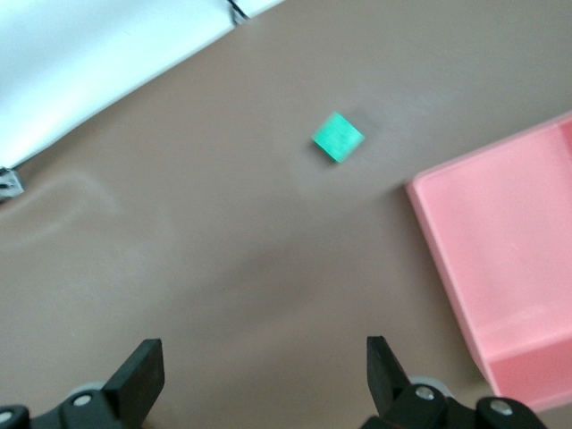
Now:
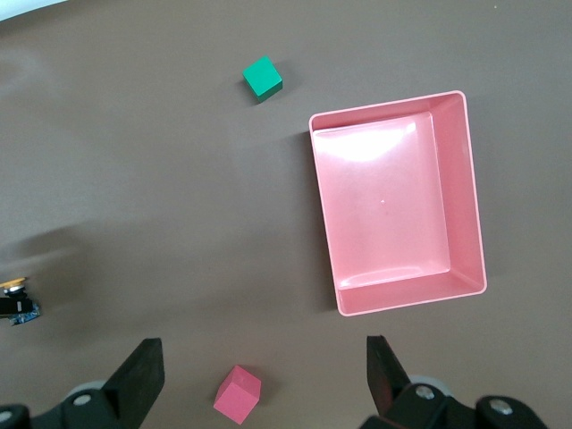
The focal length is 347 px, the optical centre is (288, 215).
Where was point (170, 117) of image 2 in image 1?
[239, 204]
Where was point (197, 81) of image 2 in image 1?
[261, 157]
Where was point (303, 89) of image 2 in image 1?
[386, 136]
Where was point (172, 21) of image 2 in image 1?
[219, 98]
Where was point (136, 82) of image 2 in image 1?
[194, 175]
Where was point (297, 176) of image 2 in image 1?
[400, 239]
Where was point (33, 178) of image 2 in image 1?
[113, 300]
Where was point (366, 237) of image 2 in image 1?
[503, 293]
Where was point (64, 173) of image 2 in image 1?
[142, 289]
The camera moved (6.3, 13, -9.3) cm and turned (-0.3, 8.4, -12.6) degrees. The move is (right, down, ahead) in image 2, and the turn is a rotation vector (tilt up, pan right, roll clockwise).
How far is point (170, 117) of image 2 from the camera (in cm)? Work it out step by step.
Same point in image 1: (239, 204)
Lens distortion: small
Without the rotation = (239, 204) rotated by (0.3, -8.4, 12.6) degrees = (190, 185)
Parallax in y = 185 - 117 = 68 px
Pixels from centre = 185 - 215 = -30 px
Depth = (focal length × move down - pixels from centre × move ahead) / parallax = (347 × 13 - (-30) × (-9.3)) / 68 = (4511 - 279) / 68 = 4232 / 68 = 62.2 cm
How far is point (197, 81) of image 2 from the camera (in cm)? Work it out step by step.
Same point in image 1: (261, 157)
Lens distortion: small
Without the rotation = (261, 157) rotated by (0.3, -8.4, 12.6) degrees = (223, 144)
Parallax in y = 144 - 81 = 63 px
Pixels from centre = 144 - 215 = -71 px
Depth = (focal length × move down - pixels from centre × move ahead) / parallax = (347 × 13 - (-71) × (-9.3)) / 63 = (4511 - 660.3) / 63 = 3850.7 / 63 = 61.1 cm
